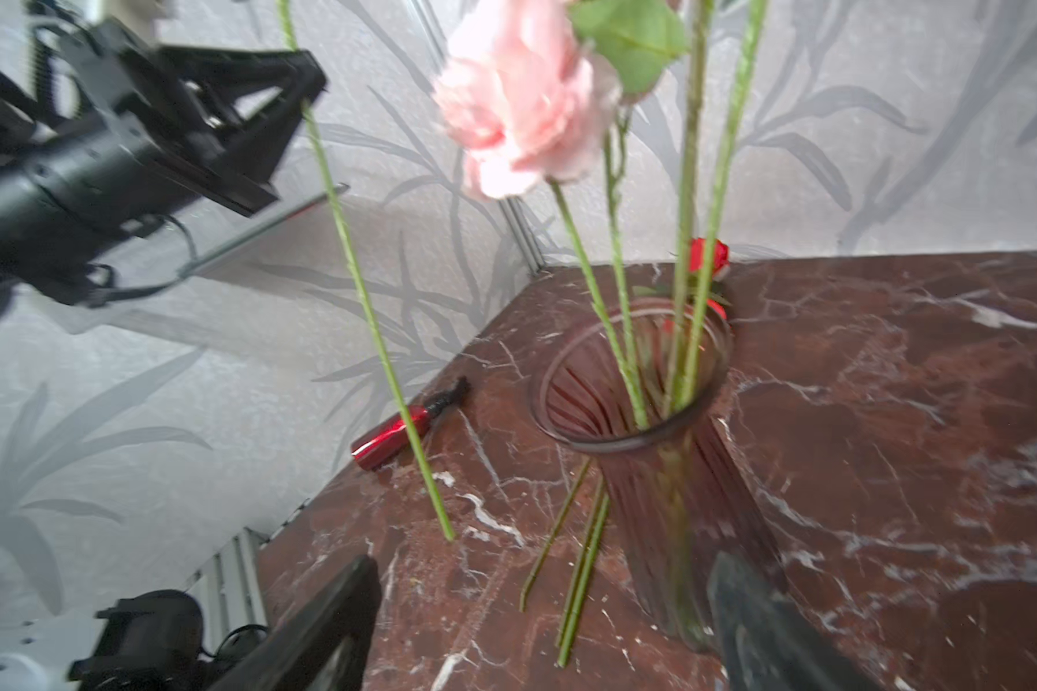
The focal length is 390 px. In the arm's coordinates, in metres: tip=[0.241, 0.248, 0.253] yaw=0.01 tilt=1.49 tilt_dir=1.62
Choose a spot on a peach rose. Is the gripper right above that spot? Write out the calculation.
Peach rose: pixel (526, 92)
Where the gripper would land: below the picture
Gap right in the picture ≈ 0.036 m
Gap up in the picture ≈ 0.114 m
Picture right, in the arm's axes = (cos(yaw), sin(yaw)) = (cos(0.01), sin(0.01)) = (1.000, 0.010)
Picture up, in the arm's axes = (-sin(yaw), cos(yaw)) = (-0.010, 1.000)
Move = gap right × picture right + gap up × picture up = 0.036 × (1.000, 0.010) + 0.114 × (-0.010, 1.000) = (0.035, 0.114) m
New position = tip + move = (0.241, 0.248) + (0.035, 0.114) = (0.276, 0.362) m
Length of the move = √(0.035² + 0.114²) = 0.119 m
Lined up (within 0.02 m)? 0.119 ≥ 0.02, so no
